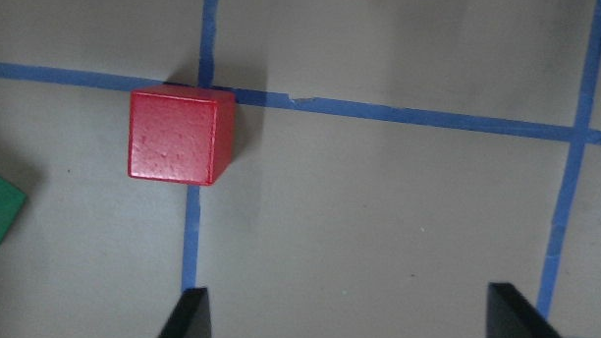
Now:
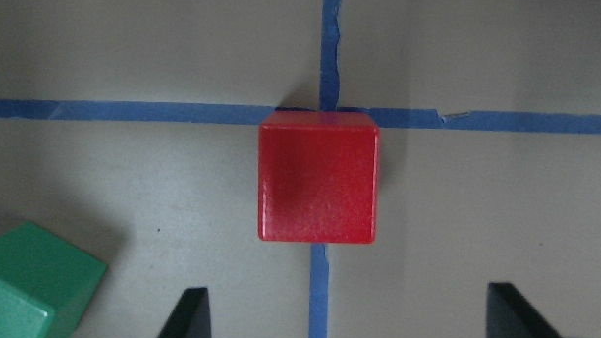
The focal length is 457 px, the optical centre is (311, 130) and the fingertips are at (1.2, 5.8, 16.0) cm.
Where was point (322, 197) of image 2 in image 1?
[174, 149]
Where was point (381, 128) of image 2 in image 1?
[243, 104]
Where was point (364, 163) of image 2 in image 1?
[206, 126]
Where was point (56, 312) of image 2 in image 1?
out of view
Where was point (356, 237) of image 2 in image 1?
[199, 180]
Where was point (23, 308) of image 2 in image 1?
out of view
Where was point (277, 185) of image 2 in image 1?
[141, 137]
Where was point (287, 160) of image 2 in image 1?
[149, 119]
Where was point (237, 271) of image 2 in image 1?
[127, 206]
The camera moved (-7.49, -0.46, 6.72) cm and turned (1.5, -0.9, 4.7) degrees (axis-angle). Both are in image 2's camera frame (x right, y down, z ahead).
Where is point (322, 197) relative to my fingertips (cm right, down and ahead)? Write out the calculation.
Same point in image 1: (174, 149)
Lens distortion: small
Without the rotation = (174, 149) rotated by (-1.5, 0.9, -4.7) degrees = (184, 172)
Shift in x = 184 - 322 = -138 px
Pixels from centre = 184 - 311 = -127 px
Depth = (focal length × move right - pixels from centre × move ahead) / shift = (457 × (-7.49) - (-127) × 6.72) / (-138) = (-3422.93 - (-853.44)) / (-138) = -2569.49 / (-138) = 18.6 cm
Right of the camera = (x - centre x) × depth / focal length = (322 - 311) × 18.6 / 457 = 0.4 cm
Down from the camera = (y - centre y) × depth / focal length = (197 - 130) × 18.6 / 457 = 2.7 cm
From the fingertips = (right, down, depth) - fingertips = (0.4, 2.7, 18.6) - (1.2, 5.8, 16.0) = (-0.8, -3.1, 2.6) cm
Between the fingers? no
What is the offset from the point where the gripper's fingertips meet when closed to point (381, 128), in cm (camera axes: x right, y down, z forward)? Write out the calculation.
Same point in image 1: (243, 104)
Lens distortion: small
Without the rotation = (243, 104) rotated by (-1.5, 0.9, -4.7) degrees = (249, 121)
Shift in x = 249 - 381 = -132 px
Pixels from centre = 249 - 311 = -62 px
Depth = (focal length × move right - pixels from centre × move ahead) / shift = (457 × (-7.49) - (-62) × 6.72) / (-132) = (-3422.93 - (-416.64)) / (-132) = -3006.29 / (-132) = 22.8 cm
Right of the camera = (x - centre x) × depth / focal length = (381 - 311) × 22.8 / 457 = 3.5 cm
Down from the camera = (y - centre y) × depth / focal length = (128 - 130) × 22.8 / 457 = -0.1 cm
From the fingertips = (right, down, depth) - fingertips = (3.5, -0.1, 22.8) - (1.2, 5.8, 16.0) = (2.3, -5.9, 6.8) cm
Between the fingers? no
